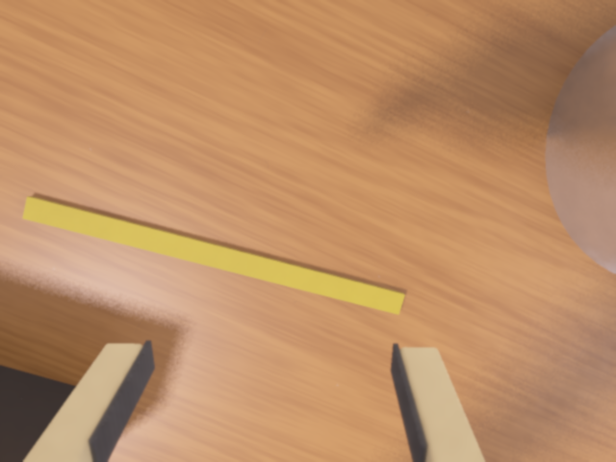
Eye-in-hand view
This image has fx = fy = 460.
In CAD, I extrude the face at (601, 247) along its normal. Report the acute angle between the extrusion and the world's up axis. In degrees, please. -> 90
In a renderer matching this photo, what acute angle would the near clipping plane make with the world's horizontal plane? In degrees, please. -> 8
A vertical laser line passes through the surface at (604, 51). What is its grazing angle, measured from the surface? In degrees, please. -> 0
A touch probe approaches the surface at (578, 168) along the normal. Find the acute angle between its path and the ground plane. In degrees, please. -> 0
